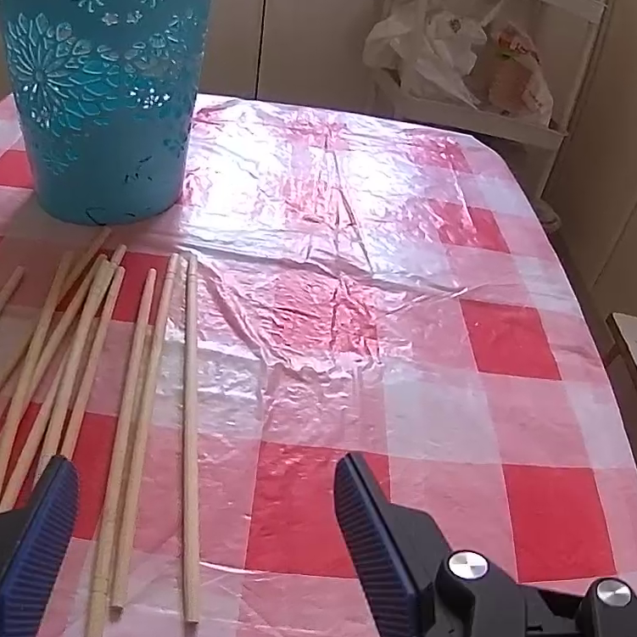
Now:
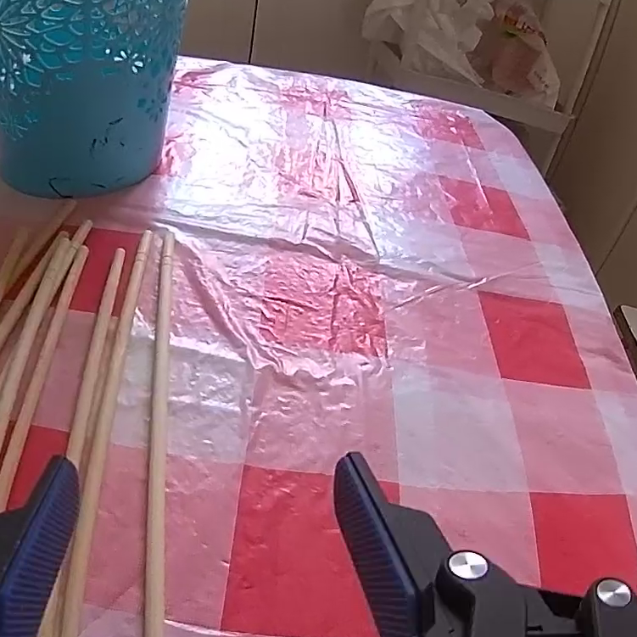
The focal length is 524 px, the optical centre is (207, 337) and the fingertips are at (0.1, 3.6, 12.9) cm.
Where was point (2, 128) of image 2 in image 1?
[44, 164]
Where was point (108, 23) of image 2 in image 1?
[138, 76]
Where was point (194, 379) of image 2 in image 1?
[218, 374]
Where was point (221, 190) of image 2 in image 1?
[236, 217]
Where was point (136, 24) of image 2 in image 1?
[163, 75]
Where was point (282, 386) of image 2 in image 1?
[290, 379]
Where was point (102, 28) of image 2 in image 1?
[134, 80]
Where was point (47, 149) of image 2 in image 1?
[85, 183]
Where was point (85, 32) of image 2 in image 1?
[119, 84]
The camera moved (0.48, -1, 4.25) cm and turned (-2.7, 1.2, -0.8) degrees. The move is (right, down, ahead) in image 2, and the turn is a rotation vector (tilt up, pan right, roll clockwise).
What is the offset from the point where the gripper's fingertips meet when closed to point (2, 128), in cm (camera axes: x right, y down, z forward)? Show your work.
Match in image 1: (44, 164)
Lens distortion: too large to triangulate
Depth ≈ 24.1 cm
Right of the camera ≈ -10.6 cm
Down from the camera ≈ -10.8 cm
Offset = (right, down, depth) - fingertips = (-10.6, -10.8, 24.1) - (0.1, 3.6, 12.9) = (-10.7, -14.4, 11.2) cm
If I closed now, would that point be between the fingertips? no
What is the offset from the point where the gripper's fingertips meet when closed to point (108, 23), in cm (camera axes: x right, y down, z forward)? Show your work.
Match in image 1: (138, 76)
Lens distortion: too large to triangulate
Depth ≈ 19.6 cm
Right of the camera ≈ -4.3 cm
Down from the camera ≈ -13.7 cm
Offset = (right, down, depth) - fingertips = (-4.3, -13.7, 19.6) - (0.1, 3.6, 12.9) = (-4.4, -17.3, 6.7) cm
If I closed now, would that point be between the fingertips? no
